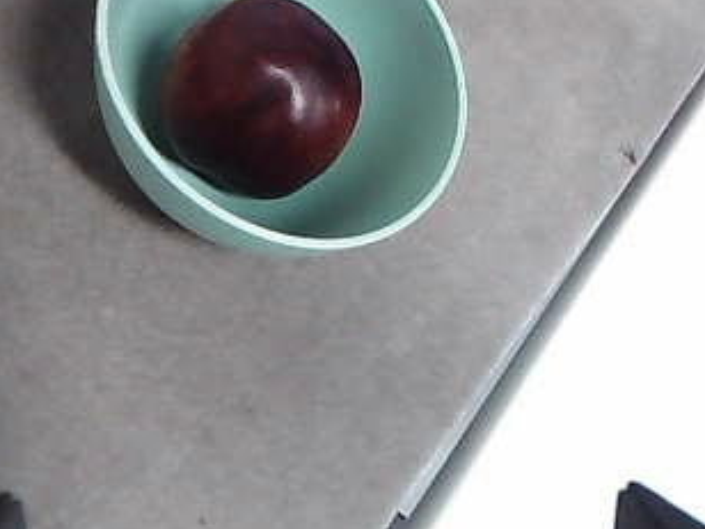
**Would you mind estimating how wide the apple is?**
~6.0 cm

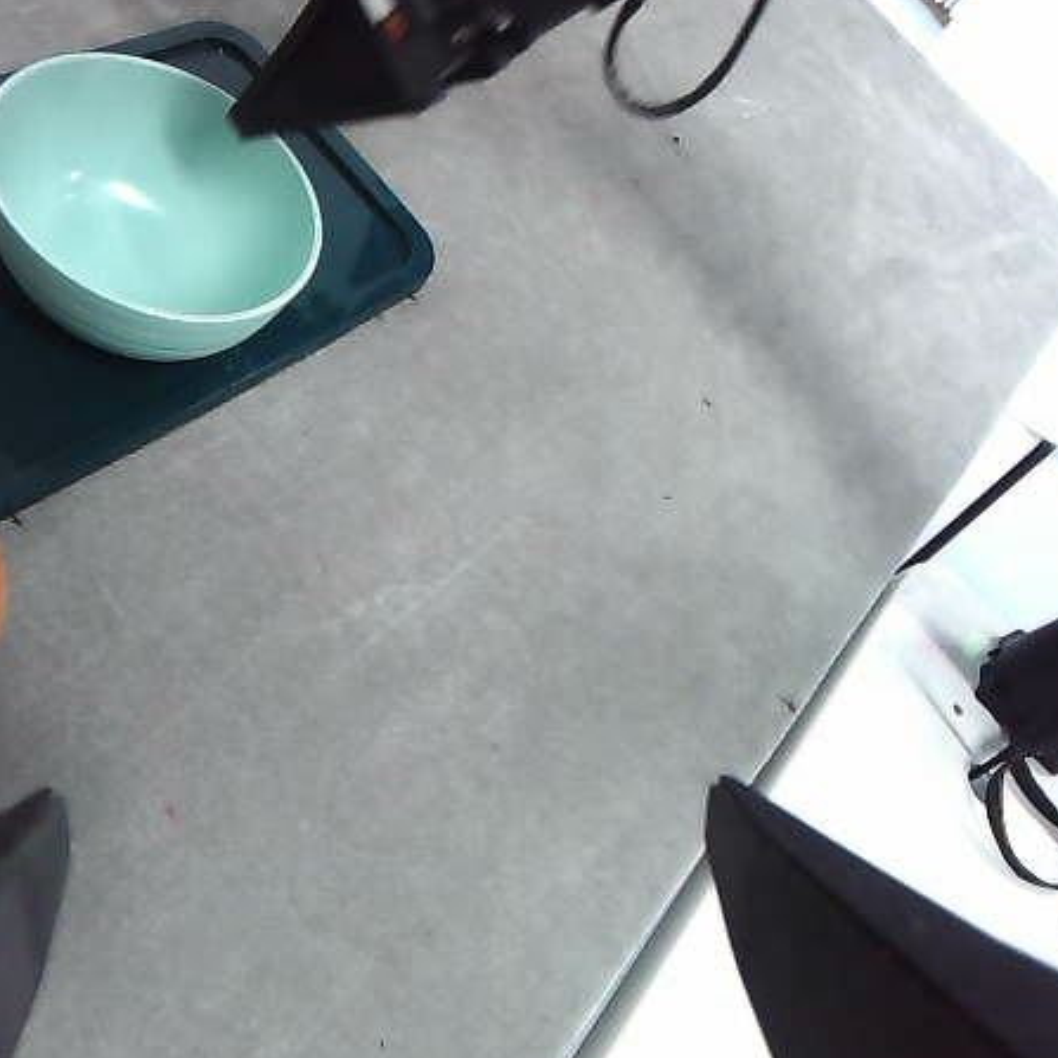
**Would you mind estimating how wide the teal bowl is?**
~12.4 cm

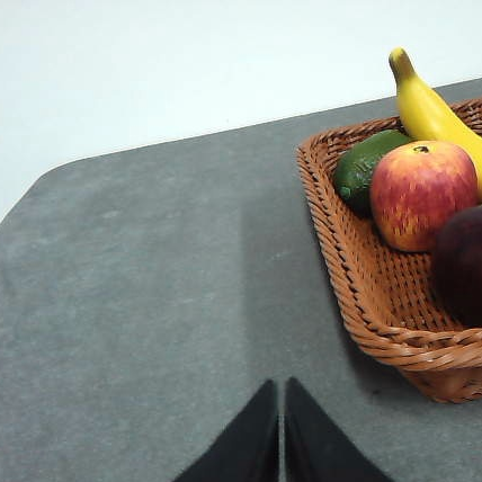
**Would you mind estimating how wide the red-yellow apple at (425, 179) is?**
~6.7 cm

